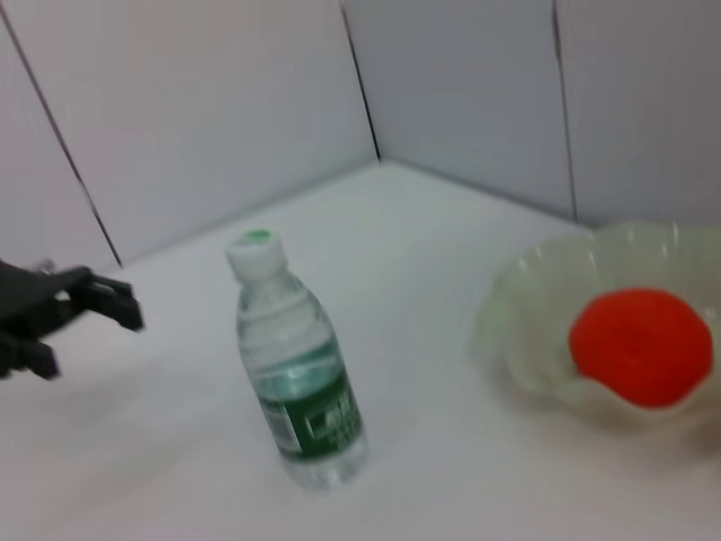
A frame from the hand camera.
in the image, relative to the fruit plate at [544, 287], is the bottle left or right?
(A) left (B) right
Answer:
(A) left
Hey, quick question: would the bottle be narrow enough for the gripper if the fingers open to 3 cm?
(A) No (B) Yes
Answer:
(A) No
